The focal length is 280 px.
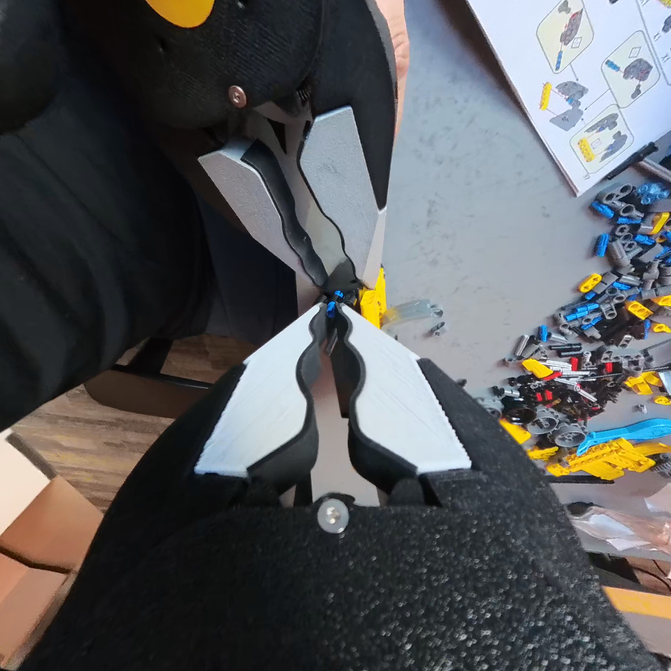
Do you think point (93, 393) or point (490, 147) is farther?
point (93, 393)

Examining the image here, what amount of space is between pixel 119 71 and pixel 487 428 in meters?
0.16

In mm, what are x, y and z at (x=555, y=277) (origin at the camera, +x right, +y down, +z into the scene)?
(181, -48, 232)

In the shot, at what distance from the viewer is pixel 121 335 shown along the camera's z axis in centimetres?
28.7

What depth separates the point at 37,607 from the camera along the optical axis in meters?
2.91

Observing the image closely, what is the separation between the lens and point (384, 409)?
7.8 centimetres

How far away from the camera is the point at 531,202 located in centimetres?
20.2

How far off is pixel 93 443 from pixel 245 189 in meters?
2.65

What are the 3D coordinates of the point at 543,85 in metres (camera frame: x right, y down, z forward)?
(0.121, -0.145, 0.164)

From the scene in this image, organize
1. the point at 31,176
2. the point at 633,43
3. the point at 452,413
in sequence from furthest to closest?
the point at 31,176 → the point at 633,43 → the point at 452,413

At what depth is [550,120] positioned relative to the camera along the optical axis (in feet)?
0.57

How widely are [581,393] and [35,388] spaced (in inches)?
19.80

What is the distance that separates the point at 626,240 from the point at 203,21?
281 mm

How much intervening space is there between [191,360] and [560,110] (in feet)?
4.84

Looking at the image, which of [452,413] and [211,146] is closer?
[452,413]

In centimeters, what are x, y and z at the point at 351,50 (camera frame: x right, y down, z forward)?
(0.5, -8.0, 7.9)

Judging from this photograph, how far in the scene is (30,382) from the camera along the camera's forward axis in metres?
0.23

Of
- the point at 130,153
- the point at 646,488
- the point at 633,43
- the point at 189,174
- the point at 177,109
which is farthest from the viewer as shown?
the point at 646,488

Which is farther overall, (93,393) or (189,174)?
(93,393)

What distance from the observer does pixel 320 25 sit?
7.5cm

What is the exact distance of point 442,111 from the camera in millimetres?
178

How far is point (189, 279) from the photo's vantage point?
13.25 inches

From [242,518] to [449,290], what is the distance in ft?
0.80
